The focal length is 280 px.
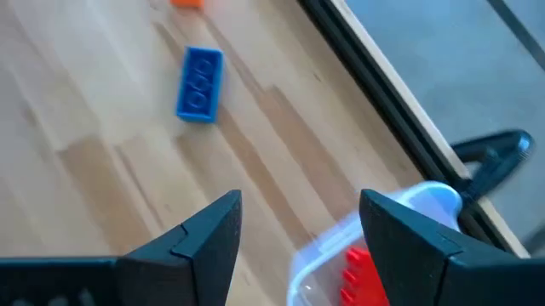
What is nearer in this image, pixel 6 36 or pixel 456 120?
pixel 6 36

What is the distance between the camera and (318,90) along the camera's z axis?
279 mm

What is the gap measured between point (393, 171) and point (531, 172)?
1.358 meters

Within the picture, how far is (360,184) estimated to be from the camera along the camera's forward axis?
10.45 inches

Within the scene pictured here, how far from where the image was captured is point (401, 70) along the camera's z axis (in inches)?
47.40

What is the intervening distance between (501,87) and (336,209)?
4.771 feet

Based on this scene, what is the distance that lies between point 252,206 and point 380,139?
0.141 meters

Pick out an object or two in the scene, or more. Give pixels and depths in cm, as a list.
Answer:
- blue block (200, 83): 25.0 cm

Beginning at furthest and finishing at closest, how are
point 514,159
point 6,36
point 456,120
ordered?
1. point 456,120
2. point 6,36
3. point 514,159

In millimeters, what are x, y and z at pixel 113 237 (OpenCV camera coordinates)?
(-146, 74, 243)

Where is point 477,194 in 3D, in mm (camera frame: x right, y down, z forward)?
(172, 35, 237)

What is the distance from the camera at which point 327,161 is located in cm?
26.7

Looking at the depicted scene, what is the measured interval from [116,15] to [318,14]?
20.4 centimetres

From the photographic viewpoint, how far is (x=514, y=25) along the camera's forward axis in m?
1.332

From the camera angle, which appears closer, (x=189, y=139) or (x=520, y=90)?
(x=189, y=139)

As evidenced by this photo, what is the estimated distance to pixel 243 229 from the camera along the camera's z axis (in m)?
0.250

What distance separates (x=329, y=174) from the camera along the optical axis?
0.868ft

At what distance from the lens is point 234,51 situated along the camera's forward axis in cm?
27.8
